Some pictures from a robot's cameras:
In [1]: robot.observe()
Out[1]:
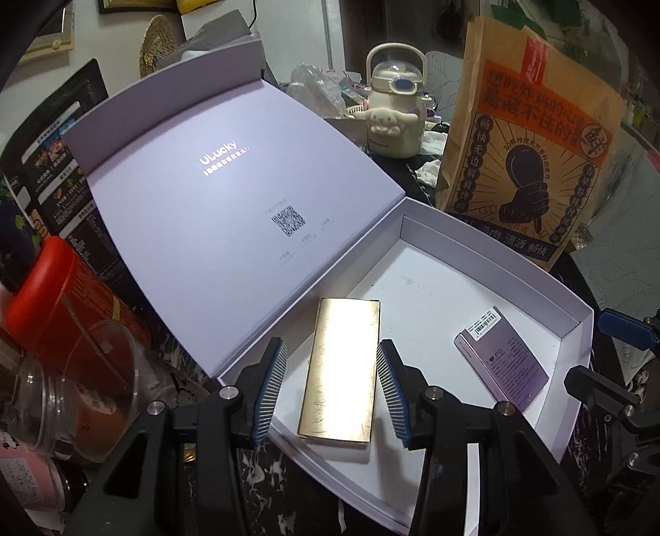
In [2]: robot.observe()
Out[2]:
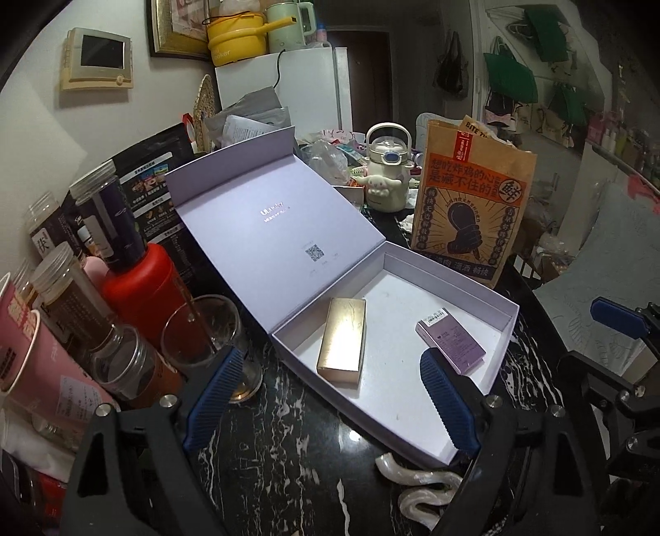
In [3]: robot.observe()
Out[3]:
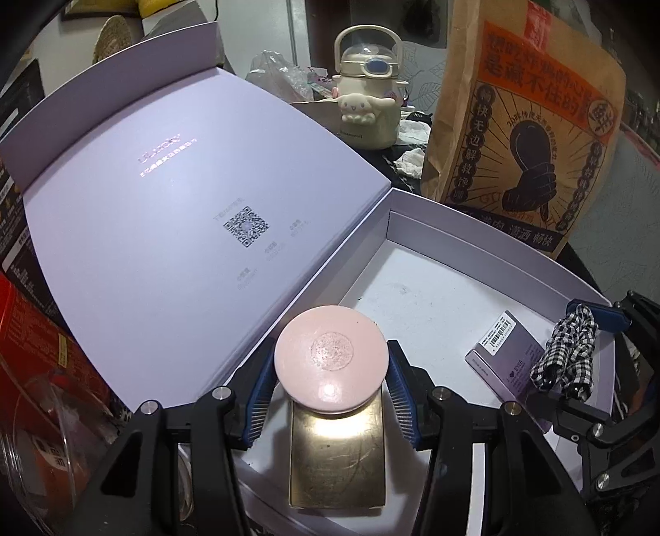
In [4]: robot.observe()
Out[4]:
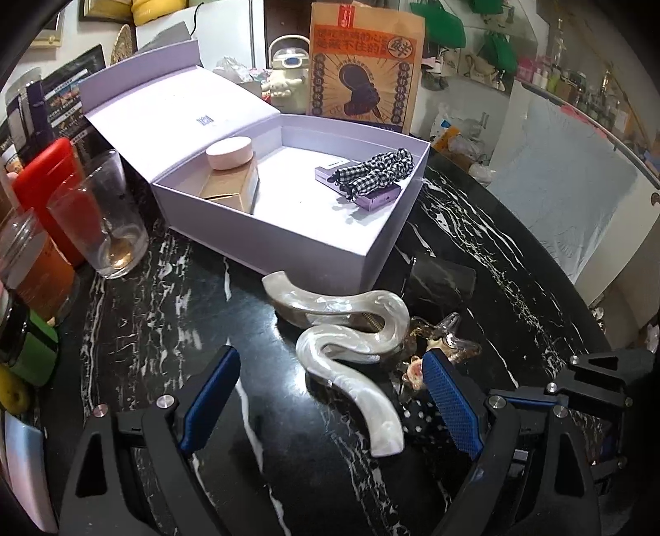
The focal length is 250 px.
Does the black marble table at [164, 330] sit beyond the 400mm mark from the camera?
nope
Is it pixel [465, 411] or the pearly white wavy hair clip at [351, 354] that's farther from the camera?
The pearly white wavy hair clip at [351, 354] is the farther one.
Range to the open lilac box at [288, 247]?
I'd estimate 158mm.
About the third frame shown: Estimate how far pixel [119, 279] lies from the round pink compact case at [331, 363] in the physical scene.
Roughly 112mm in a straight line.
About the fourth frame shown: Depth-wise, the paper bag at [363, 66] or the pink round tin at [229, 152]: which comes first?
Should be the pink round tin.
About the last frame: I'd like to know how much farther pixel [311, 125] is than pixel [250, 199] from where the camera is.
75mm more distance.
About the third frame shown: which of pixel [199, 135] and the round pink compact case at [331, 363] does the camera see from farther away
It would be pixel [199, 135].
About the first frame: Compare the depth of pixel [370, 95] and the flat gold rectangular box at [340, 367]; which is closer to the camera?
Should be the flat gold rectangular box at [340, 367].
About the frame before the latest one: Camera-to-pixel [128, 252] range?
100mm or so.
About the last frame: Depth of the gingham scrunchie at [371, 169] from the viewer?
Roughly 236mm.
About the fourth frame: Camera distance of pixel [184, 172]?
That's 221mm.
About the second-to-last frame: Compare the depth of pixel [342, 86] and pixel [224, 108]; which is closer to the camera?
Should be pixel [224, 108].
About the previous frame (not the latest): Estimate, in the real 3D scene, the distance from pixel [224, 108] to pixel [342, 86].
It's about 200mm.
